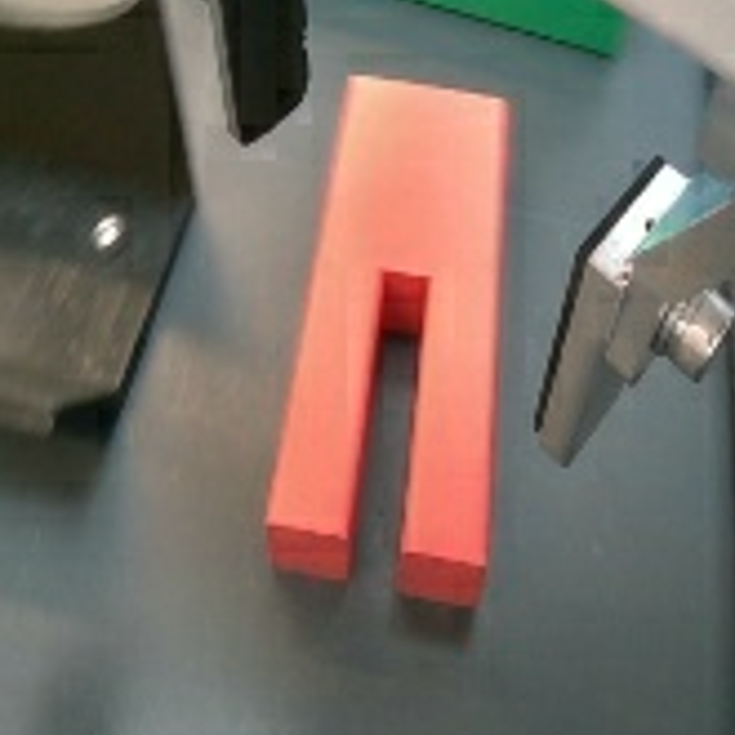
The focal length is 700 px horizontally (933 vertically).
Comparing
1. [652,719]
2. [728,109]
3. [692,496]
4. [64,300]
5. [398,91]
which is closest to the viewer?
[728,109]

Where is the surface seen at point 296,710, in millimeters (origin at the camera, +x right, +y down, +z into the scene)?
(-20, 73, 196)

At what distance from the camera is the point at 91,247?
260 mm

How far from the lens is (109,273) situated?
0.255m

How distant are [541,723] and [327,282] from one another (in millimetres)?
121

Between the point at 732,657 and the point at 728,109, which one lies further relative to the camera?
the point at 732,657

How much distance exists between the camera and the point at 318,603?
0.689 feet

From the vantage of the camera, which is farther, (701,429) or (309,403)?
(701,429)

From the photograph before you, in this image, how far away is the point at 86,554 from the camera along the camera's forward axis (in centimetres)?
21.5

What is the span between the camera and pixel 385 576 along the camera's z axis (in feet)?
0.703

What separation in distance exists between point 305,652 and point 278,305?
3.88 inches

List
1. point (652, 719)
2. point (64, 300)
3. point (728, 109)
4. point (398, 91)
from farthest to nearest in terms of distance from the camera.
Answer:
point (398, 91), point (64, 300), point (652, 719), point (728, 109)

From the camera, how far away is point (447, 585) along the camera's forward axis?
0.663ft

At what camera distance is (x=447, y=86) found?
31.6 centimetres

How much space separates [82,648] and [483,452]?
0.126 m

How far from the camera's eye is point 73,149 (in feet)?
0.878

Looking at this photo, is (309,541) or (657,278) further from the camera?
(309,541)

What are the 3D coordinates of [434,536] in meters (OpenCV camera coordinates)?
(0.019, 0.035, 0.194)

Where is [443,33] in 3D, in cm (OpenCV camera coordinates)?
(3.6, -12.0, 33.3)

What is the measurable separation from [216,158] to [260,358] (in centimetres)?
8.1

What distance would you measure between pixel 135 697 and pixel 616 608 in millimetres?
144

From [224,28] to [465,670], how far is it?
14.5cm

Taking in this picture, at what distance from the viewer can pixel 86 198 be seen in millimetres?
271
